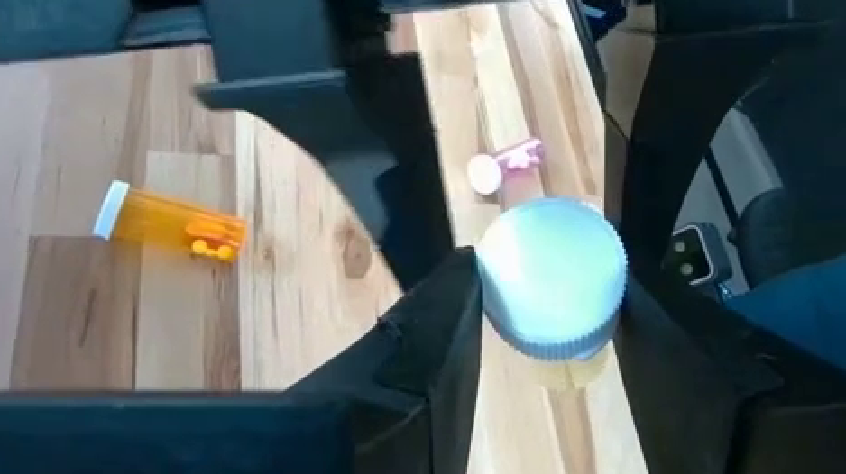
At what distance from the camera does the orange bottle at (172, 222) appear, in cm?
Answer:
28.5 centimeters.
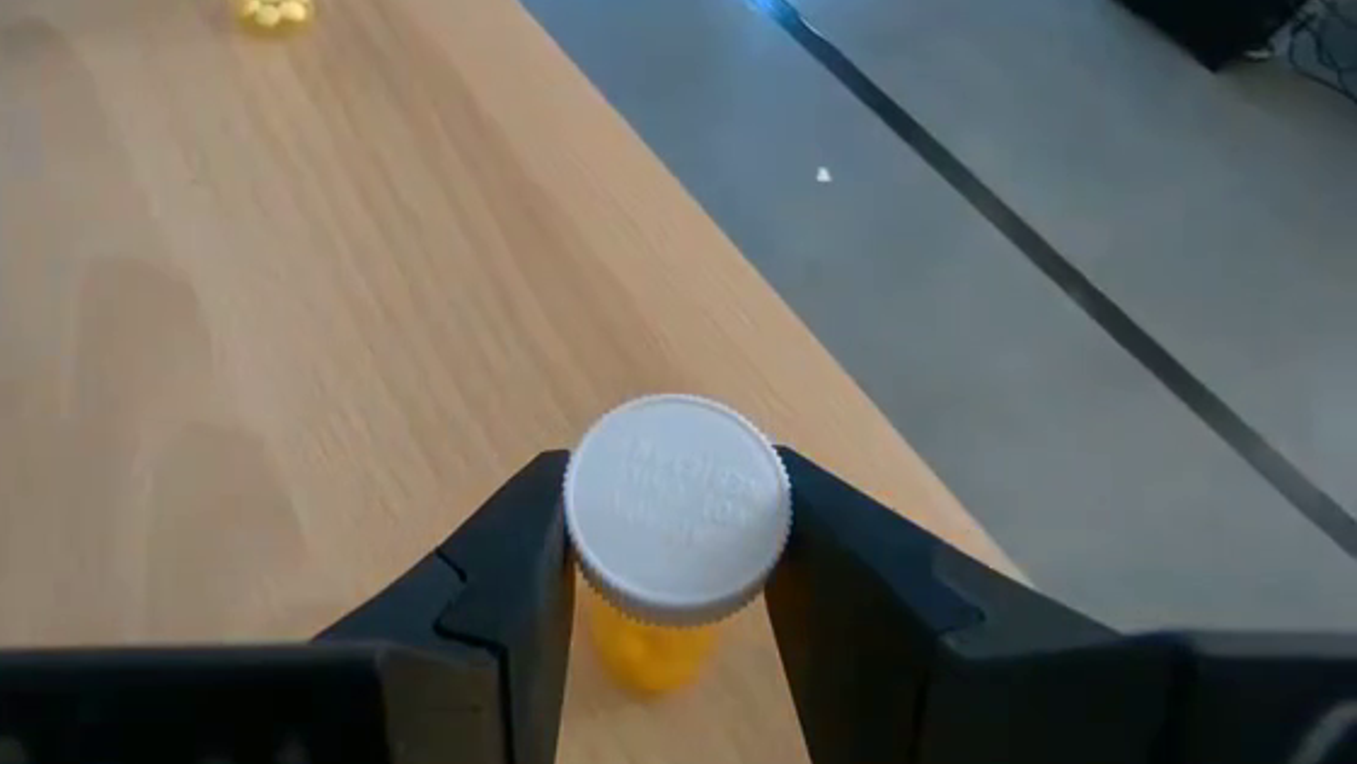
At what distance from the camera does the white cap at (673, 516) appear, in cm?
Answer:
8.8 centimeters.
